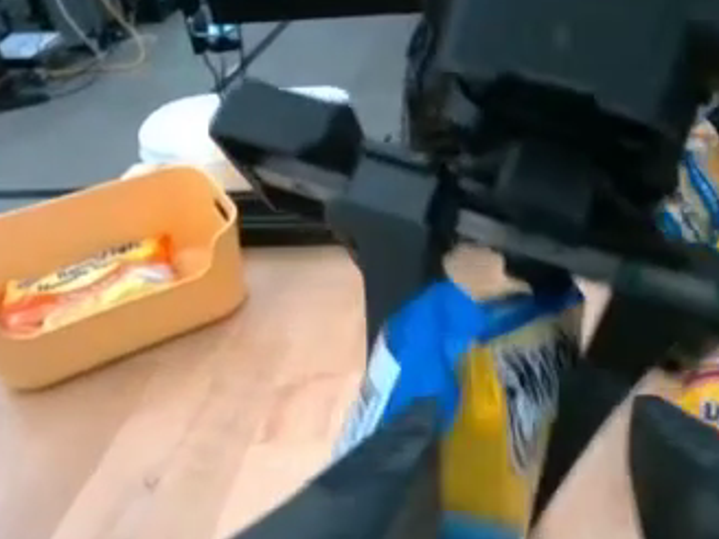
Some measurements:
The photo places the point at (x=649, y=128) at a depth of one hundred twenty-three millimetres.
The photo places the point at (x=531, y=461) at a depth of one hundred thirty millimetres.
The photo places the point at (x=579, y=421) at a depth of one hundred sixty millimetres.
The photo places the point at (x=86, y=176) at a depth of two thousand nine hundred thirty-eight millimetres.
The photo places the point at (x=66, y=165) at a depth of three thousand forty-seven millimetres.
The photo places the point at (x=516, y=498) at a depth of one hundred twenty-one millimetres.
